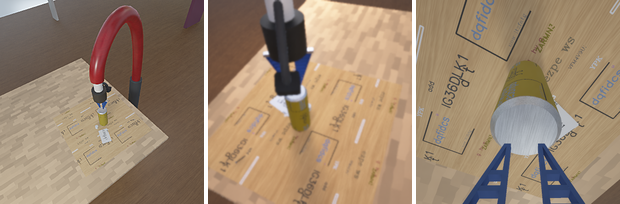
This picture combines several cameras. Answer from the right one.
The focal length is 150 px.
**Which is the closer of the two, the can at (525, 111) or the point at (537, 154)?**
the can at (525, 111)

**Let me know whether the point at (540, 194) is farther from the camera than 8.6 inches. True or false?**
true

**Please tell me the depth of the point at (608, 27) as seen from the camera. (in inches)**
roughly 7.4 inches

**Who's farther from the camera here, the point at (507, 12) or the point at (613, 165)?**
the point at (613, 165)

